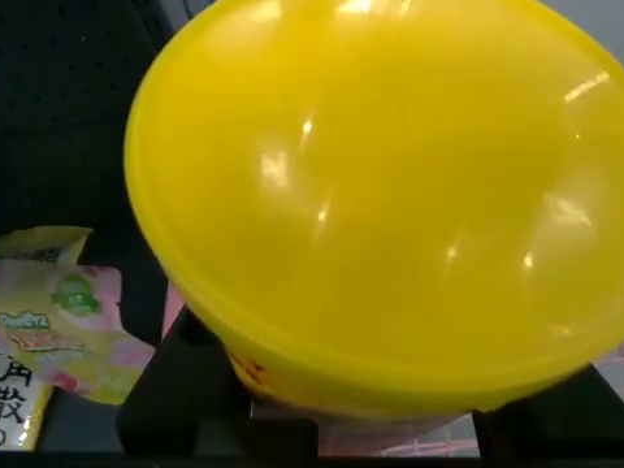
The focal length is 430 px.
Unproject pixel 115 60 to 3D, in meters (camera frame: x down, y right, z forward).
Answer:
(-0.145, -0.164, 0.358)

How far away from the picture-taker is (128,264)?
52.7 cm

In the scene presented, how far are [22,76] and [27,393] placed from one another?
1.032 ft

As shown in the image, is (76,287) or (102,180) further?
(102,180)

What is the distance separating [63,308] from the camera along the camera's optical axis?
0.316 meters

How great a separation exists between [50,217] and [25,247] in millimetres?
51

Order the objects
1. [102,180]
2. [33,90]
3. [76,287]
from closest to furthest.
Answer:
[76,287] → [33,90] → [102,180]

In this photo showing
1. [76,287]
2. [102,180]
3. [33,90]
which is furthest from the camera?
[102,180]

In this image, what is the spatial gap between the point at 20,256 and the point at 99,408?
231 mm

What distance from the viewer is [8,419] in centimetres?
43.7

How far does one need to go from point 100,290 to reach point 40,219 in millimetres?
319

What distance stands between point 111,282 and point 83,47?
19.5 cm

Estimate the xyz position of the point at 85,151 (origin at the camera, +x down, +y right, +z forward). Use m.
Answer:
(-0.087, -0.239, 0.454)

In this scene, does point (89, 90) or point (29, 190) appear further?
point (29, 190)

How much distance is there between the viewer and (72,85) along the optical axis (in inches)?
14.93

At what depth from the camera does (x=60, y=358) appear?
37.1 centimetres

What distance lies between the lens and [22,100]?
0.393 meters

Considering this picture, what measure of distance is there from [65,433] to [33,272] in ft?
0.725

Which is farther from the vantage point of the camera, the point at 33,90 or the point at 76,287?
the point at 33,90

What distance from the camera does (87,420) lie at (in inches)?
17.43

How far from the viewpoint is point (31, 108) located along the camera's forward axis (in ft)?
1.314

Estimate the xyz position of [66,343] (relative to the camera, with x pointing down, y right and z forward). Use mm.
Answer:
(90, -199, 349)

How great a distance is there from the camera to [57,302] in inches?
12.47
